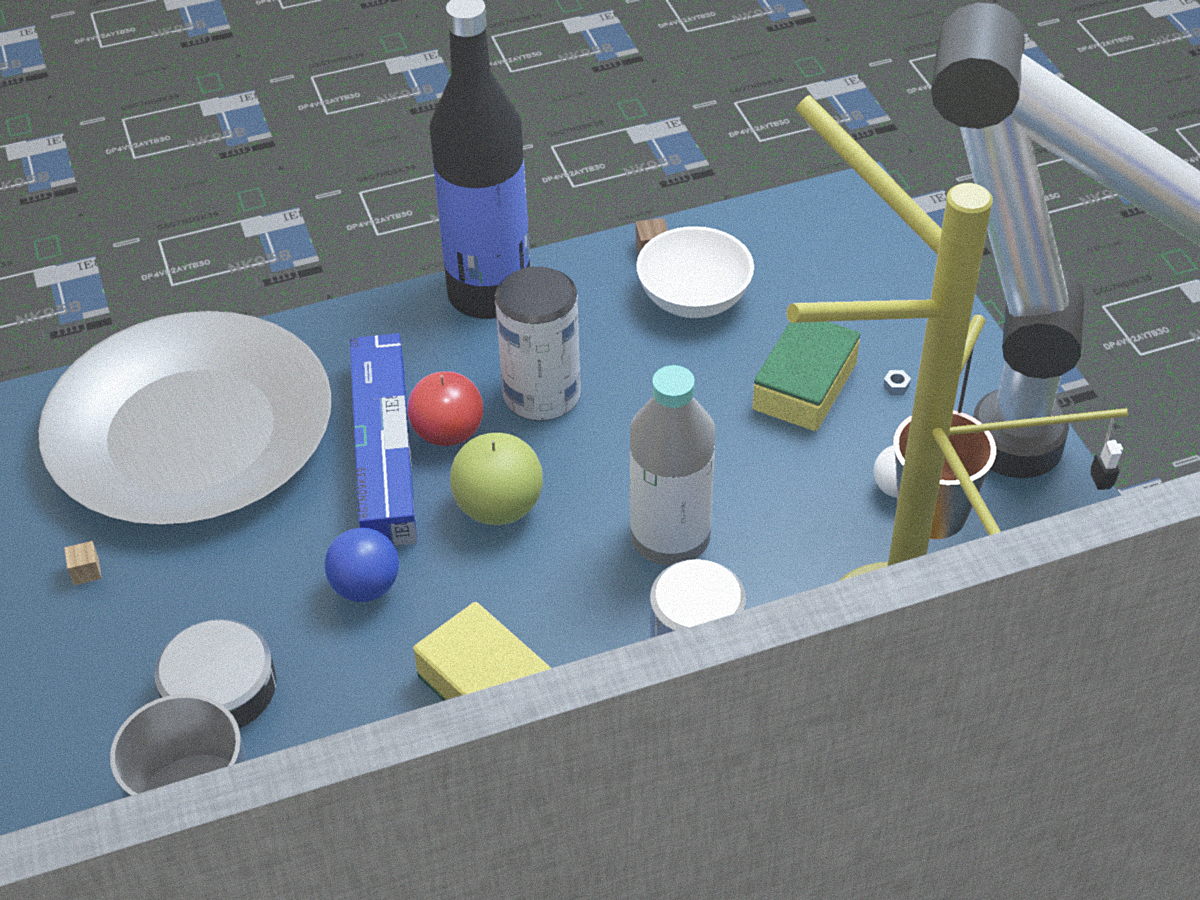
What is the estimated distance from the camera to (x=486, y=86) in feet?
4.839

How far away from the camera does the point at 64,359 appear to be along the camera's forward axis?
2777mm

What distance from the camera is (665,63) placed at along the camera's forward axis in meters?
3.244

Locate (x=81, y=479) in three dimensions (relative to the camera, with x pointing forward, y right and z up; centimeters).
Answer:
(149.1, -42.0, -2.4)

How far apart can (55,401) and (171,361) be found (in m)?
0.106

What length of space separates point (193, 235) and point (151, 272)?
102 millimetres

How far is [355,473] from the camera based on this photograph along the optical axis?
1.513m

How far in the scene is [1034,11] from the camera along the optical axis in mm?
3330

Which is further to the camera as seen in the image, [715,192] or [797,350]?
[715,192]

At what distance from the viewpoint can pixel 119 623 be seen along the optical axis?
141.5cm

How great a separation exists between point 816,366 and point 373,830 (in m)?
0.910

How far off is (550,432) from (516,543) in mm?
121

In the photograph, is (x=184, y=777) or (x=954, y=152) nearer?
(x=184, y=777)

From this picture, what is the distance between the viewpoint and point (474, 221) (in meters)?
1.547

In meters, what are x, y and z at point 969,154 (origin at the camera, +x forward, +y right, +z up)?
(1.298, 0.261, 0.208)

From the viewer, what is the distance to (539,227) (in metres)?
2.960

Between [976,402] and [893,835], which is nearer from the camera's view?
[893,835]
